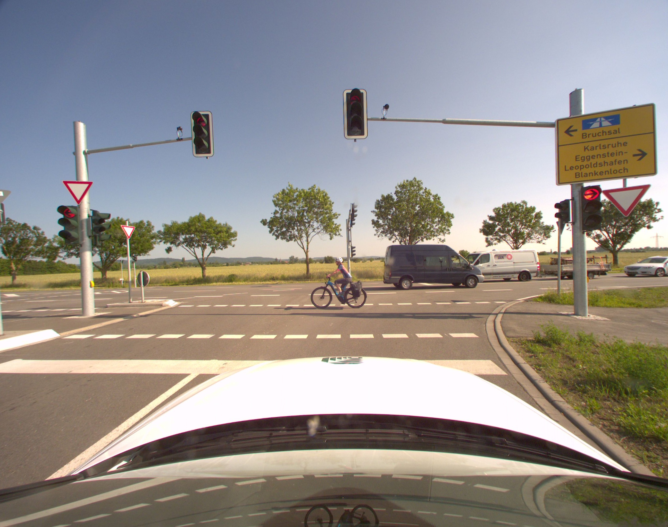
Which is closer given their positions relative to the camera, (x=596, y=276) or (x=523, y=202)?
(x=596, y=276)

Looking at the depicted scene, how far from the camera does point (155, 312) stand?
8362 mm

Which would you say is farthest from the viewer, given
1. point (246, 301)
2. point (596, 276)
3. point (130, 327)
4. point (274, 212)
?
point (274, 212)

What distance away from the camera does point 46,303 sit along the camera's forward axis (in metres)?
12.1

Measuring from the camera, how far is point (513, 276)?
17.7 meters

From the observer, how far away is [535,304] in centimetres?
825

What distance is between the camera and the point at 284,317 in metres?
7.11

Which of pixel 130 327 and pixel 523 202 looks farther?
pixel 523 202

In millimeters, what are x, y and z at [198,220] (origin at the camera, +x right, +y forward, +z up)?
(-18140, 32237, 5292)

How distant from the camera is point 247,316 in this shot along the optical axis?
7.34m

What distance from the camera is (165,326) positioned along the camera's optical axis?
630 centimetres

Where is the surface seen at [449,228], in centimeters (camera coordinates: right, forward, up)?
(1374, 3100, 411)

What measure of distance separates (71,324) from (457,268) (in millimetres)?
15888

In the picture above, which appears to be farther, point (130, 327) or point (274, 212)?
point (274, 212)

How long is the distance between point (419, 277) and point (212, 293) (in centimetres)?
1231

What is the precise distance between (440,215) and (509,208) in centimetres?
1064

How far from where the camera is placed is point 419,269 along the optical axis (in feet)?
46.7

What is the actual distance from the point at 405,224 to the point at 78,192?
1191 inches

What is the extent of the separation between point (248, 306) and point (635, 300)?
13.5 meters

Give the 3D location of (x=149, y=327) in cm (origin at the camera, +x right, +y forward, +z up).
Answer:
(-466, 618, -160)

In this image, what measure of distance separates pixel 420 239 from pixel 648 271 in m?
19.1

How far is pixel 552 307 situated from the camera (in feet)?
25.6

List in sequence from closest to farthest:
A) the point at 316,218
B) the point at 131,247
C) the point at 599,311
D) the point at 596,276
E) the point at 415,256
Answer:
the point at 599,311 < the point at 415,256 < the point at 596,276 < the point at 316,218 < the point at 131,247
